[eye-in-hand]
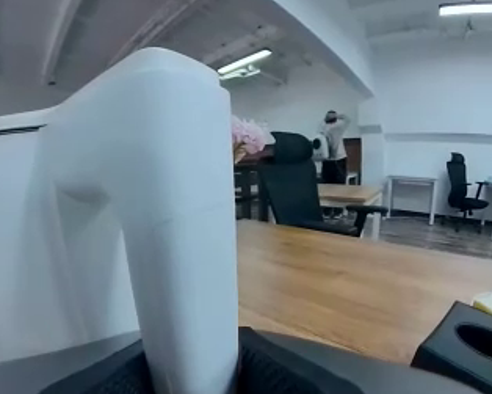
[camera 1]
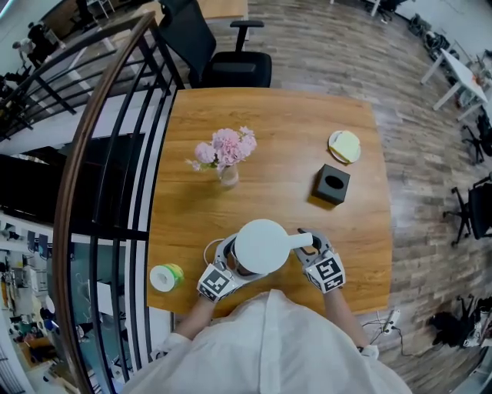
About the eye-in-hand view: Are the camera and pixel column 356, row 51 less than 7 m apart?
Yep.

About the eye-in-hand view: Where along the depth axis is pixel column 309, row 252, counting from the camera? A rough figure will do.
The distance between the camera and pixel column 309, row 252 comes out to 0.6 m.

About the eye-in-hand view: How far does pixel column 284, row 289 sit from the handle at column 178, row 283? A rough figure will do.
Measured in 3D, the distance from the handle at column 178, row 283 to pixel column 284, row 289 is 0.4 m.

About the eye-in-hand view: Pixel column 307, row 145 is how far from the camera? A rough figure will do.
Pixel column 307, row 145 sits 1.4 m from the camera.

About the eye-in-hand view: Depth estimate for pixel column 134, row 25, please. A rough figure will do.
From where the picture was taken, pixel column 134, row 25 is about 3.3 m away.

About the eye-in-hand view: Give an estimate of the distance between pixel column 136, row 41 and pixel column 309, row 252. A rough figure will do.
The segment joining pixel column 136, row 41 and pixel column 309, row 252 has a length of 4.8 m.

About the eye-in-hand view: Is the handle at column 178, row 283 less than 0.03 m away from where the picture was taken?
Nope.

